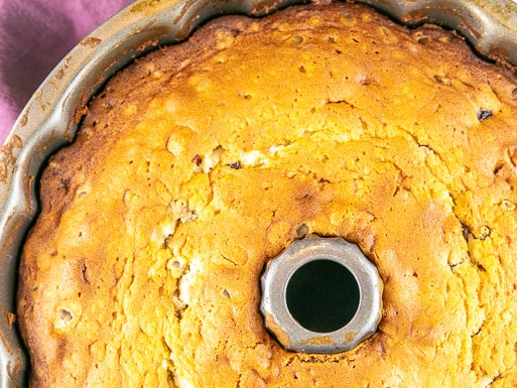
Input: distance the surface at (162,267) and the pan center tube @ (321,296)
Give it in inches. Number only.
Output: 2.6
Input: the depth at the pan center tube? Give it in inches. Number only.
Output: 19.6
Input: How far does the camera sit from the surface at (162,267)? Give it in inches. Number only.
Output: 18.9
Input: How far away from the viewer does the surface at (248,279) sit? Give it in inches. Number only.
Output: 18.5
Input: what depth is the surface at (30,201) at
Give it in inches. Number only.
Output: 19.7
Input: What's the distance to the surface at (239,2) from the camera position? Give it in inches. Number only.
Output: 20.0
